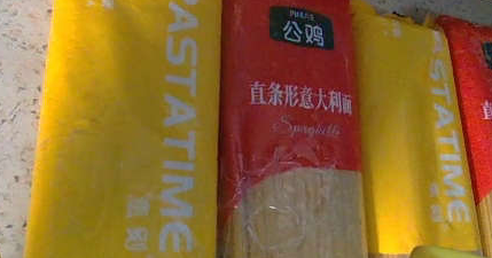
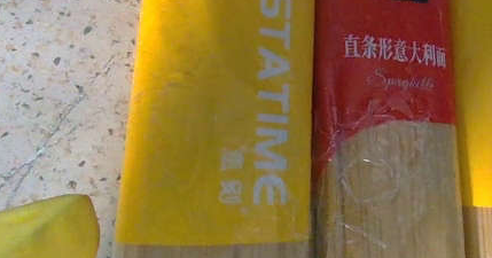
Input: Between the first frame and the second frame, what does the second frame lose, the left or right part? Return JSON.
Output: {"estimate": "right"}
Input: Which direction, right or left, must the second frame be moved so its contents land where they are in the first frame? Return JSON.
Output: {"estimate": "left"}
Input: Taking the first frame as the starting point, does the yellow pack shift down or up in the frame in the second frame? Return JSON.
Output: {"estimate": "up"}
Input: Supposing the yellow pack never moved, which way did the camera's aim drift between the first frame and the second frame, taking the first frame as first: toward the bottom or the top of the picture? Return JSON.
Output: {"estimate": "the bottom"}
